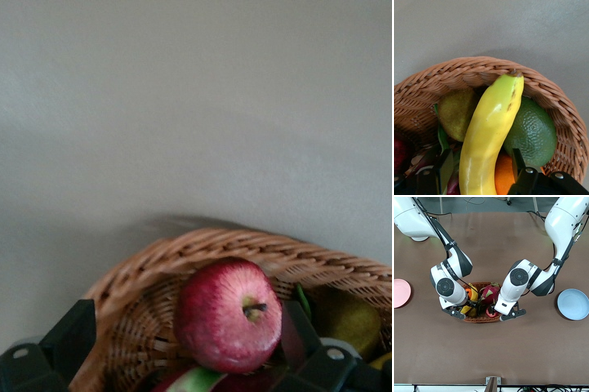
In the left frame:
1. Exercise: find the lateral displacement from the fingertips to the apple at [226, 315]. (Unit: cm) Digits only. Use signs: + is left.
-2.1
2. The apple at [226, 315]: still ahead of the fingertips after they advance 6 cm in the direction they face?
No.
